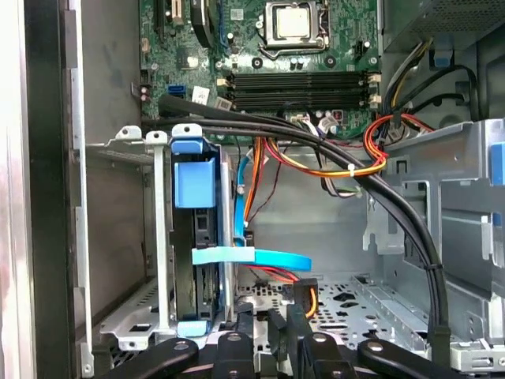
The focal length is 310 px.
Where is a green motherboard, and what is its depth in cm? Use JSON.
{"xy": [174, 59], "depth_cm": 32.0}
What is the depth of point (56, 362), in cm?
16.6
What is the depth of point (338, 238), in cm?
33.7
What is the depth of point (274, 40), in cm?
31.4
